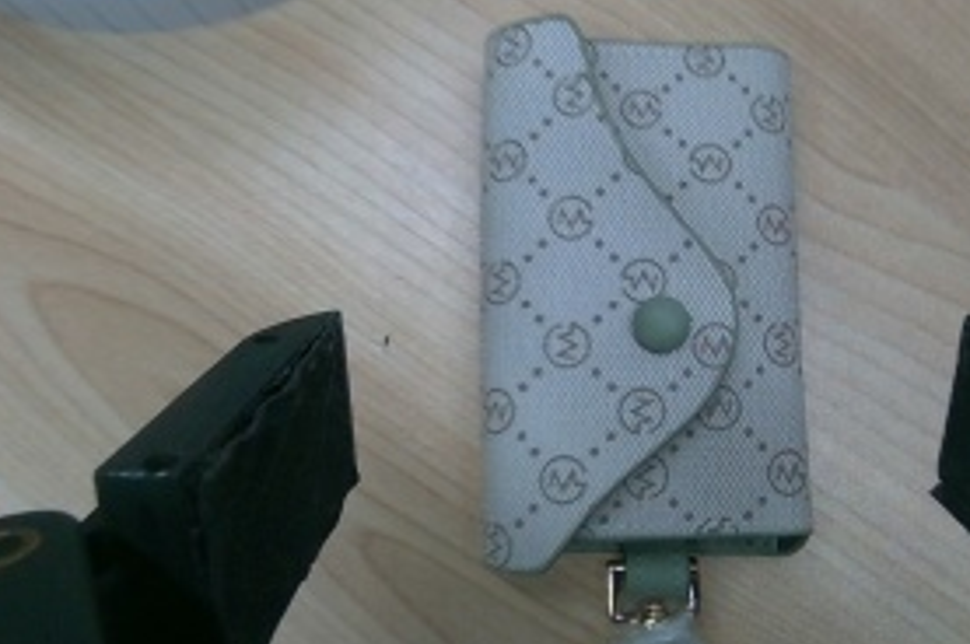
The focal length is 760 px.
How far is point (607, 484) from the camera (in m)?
0.135
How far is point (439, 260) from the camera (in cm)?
16.8
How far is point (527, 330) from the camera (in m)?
0.140
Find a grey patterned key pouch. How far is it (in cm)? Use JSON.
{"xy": [646, 442], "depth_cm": 13.6}
